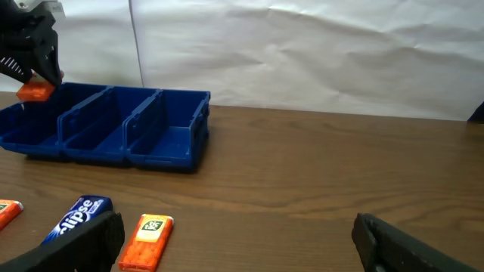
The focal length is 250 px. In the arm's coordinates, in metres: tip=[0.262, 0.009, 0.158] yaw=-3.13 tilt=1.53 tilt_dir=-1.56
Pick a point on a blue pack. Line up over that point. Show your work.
Blue pack: pixel (91, 205)
Going straight down, the gripper lands: below the image
Error right in the image ≈ -0.173 m
Error up in the image ≈ 0.137 m
Image right, in the arm's axes = (cos(yaw), sin(yaw)) = (cos(-3.13), sin(-3.13)) = (-1.000, -0.012)
Image up, in the arm's axes = (-sin(yaw), cos(yaw)) = (0.012, -1.000)
Move = error right × image right + error up × image up = -0.173 × (-1.000, -0.012) + 0.137 × (0.012, -1.000) = (0.175, -0.135) m
Target = tip + move = (0.262, 0.009) + (0.175, -0.135) = (0.437, -0.126) m
Distance to move = √(0.175² + (-0.135)²) = 0.221 m
Lined up to begin with (within 0.02 m)? 0.221 ≥ 0.02, so no
